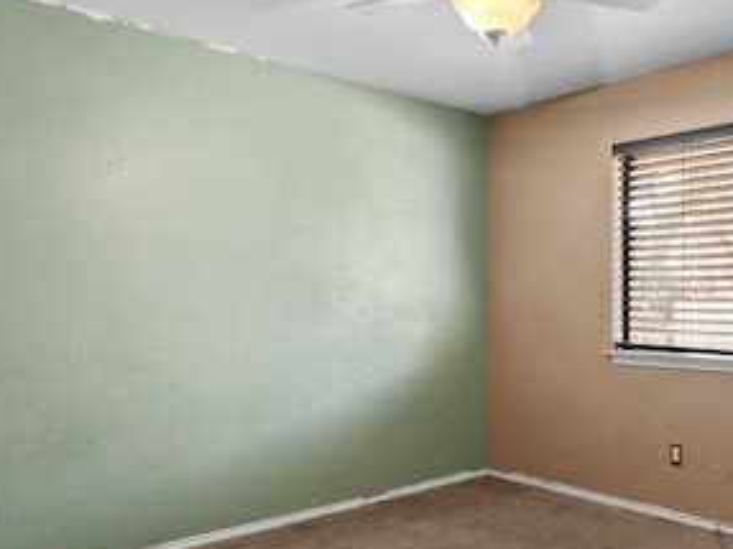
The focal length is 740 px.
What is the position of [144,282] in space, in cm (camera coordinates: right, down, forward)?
(-98, 5, 374)

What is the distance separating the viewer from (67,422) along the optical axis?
3525mm

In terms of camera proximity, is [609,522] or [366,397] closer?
[609,522]

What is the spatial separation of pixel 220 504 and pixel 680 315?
258cm

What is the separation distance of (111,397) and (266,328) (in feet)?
2.67

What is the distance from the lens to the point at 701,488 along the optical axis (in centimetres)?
358

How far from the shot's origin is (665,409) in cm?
379

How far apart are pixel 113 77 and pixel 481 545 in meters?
2.73

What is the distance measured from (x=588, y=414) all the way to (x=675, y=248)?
3.67ft

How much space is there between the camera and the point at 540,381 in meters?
4.56

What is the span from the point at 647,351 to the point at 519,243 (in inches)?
45.5

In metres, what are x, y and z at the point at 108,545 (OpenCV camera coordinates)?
(-1.11, 1.23, 3.58)

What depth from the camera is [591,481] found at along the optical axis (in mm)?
4205

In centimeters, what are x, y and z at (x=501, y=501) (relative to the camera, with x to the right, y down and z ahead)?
(81, 134, 422)

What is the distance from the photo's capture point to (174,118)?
383 centimetres

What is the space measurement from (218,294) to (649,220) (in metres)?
2.33

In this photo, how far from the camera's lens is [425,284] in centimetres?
468

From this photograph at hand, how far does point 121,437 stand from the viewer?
3.65 meters

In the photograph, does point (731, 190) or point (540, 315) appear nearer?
point (731, 190)

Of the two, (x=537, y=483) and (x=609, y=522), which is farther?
(x=537, y=483)

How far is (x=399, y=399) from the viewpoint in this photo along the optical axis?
4537mm
